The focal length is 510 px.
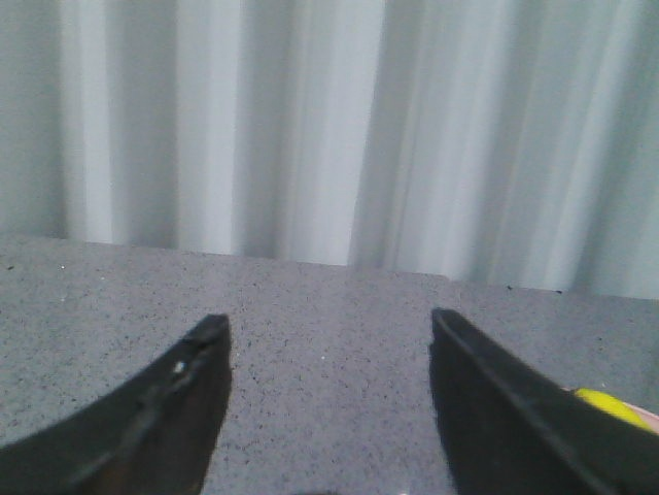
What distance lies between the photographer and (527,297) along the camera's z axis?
614 mm

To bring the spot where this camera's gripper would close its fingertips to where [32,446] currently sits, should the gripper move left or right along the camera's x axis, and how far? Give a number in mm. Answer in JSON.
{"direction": "left", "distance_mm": 36}

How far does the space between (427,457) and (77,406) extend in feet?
0.80

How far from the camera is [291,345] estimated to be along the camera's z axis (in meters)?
0.46

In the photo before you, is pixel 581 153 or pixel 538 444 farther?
pixel 581 153

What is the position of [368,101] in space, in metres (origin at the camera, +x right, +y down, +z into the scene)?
(0.042, -0.140, 0.569)

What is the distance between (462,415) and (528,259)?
60.0 centimetres

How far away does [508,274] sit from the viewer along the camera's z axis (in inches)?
25.98

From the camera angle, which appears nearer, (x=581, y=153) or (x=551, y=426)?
(x=551, y=426)

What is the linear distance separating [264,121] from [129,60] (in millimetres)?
161

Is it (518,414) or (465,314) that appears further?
(465,314)

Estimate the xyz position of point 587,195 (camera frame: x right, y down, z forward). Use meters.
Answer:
(0.305, -0.037, 0.607)

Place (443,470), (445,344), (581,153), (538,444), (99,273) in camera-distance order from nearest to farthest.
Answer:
(538,444), (445,344), (443,470), (99,273), (581,153)

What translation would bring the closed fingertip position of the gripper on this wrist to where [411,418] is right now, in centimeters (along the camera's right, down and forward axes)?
(6.1, 11.0, 26.6)

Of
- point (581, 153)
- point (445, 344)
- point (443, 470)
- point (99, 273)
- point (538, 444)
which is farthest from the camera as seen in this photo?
point (581, 153)

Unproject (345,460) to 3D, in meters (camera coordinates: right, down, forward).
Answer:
(0.010, 0.153, 0.336)

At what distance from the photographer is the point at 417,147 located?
0.62 m

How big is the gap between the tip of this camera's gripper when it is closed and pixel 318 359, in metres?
0.34

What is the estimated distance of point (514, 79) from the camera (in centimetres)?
57.3

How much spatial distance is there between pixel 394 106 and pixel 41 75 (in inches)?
15.97

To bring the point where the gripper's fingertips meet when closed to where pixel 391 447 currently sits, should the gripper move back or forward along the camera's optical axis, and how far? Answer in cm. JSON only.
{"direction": "forward", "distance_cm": 23.6}

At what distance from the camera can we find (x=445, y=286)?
2.038 feet

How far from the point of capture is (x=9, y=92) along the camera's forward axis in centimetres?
58.1

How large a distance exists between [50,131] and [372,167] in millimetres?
383

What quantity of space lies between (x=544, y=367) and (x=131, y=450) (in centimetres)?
47.8

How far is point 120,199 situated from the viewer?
0.61m

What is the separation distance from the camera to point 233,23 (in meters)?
0.55
